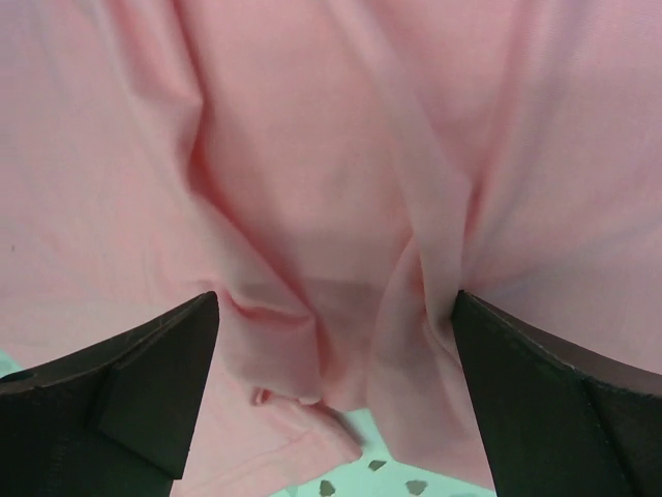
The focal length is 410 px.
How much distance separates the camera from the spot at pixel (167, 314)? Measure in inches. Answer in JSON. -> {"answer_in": 4.7}
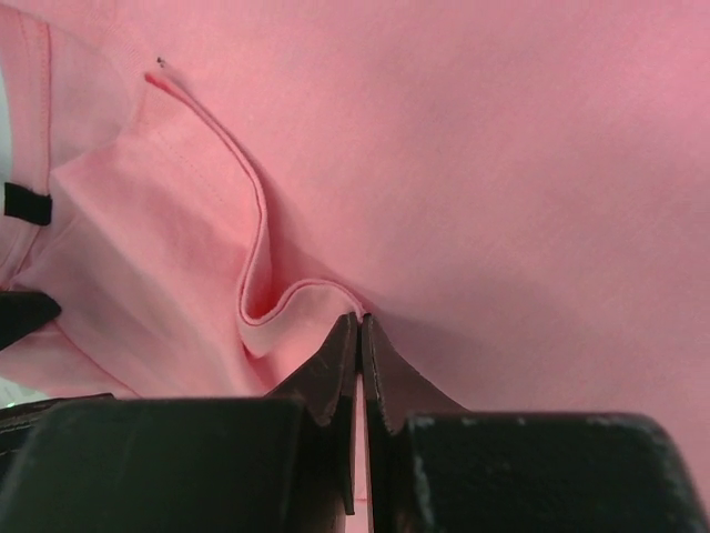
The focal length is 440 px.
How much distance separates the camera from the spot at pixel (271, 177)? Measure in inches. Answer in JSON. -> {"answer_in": 5.8}
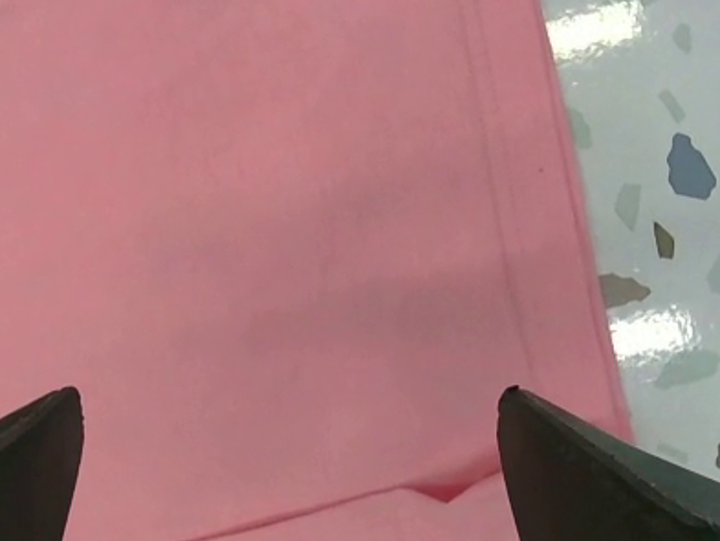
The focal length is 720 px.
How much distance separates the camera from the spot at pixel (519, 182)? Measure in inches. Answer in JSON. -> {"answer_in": 9.5}
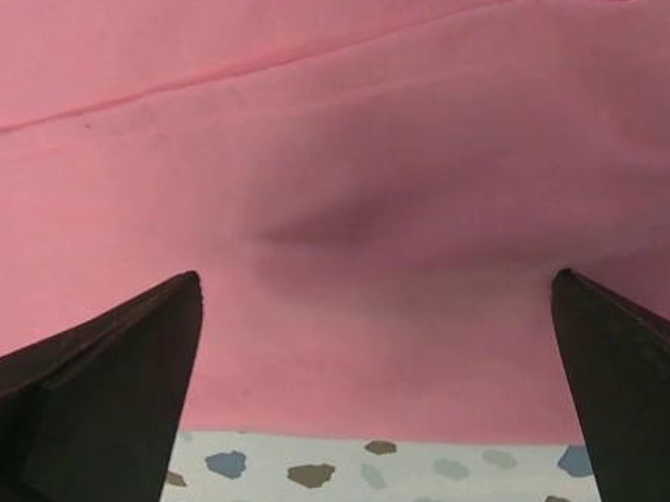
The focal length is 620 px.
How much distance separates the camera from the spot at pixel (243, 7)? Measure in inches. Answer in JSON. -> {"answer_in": 5.5}
